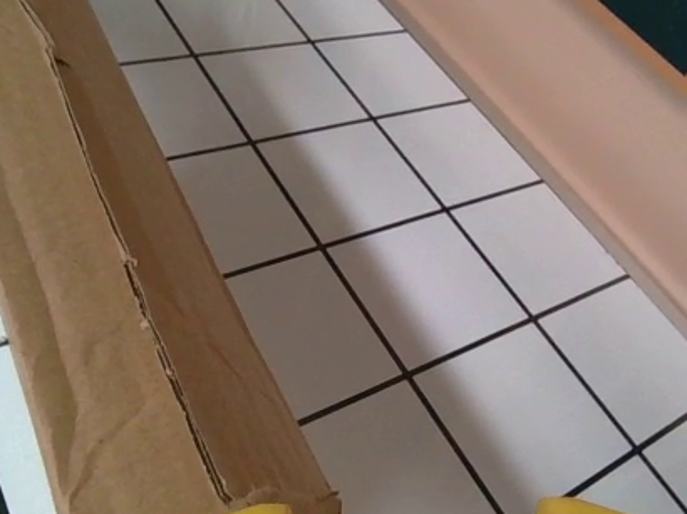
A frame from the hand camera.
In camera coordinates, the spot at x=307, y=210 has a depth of 43.4 cm.
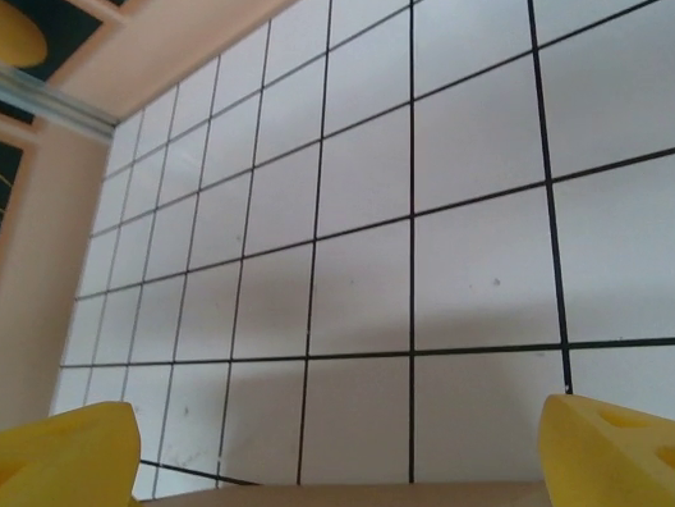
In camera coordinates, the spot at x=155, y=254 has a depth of 62.9 cm.
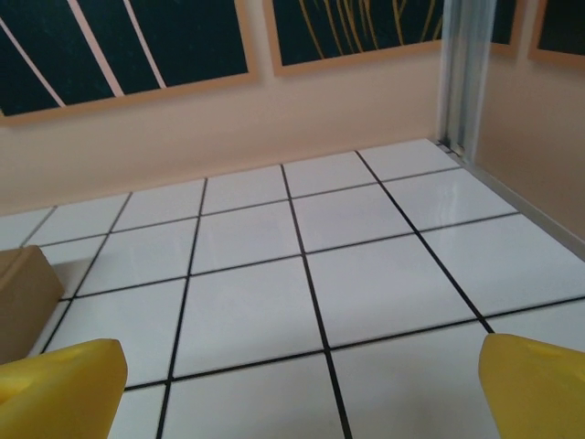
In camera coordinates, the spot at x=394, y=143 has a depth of 51.7 cm.
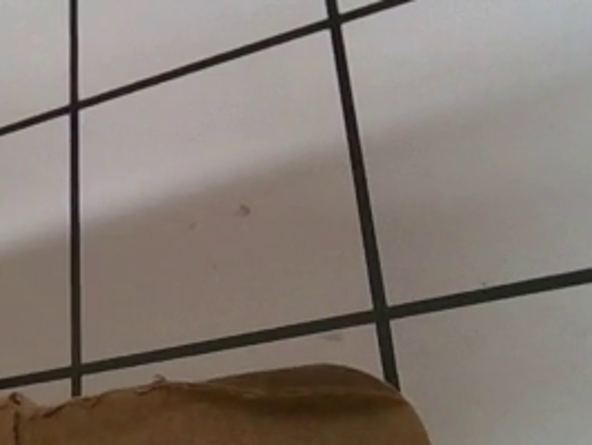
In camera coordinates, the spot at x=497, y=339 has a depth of 24.0 cm.
